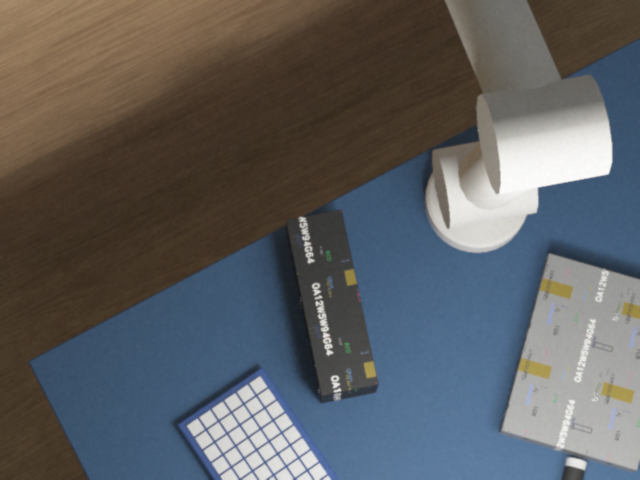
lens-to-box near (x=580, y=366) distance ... 203 cm.
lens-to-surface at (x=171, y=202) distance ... 297 cm.
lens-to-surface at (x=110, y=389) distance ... 205 cm.
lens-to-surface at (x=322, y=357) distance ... 199 cm.
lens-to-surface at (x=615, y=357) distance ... 204 cm.
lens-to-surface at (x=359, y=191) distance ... 212 cm.
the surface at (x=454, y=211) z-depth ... 197 cm.
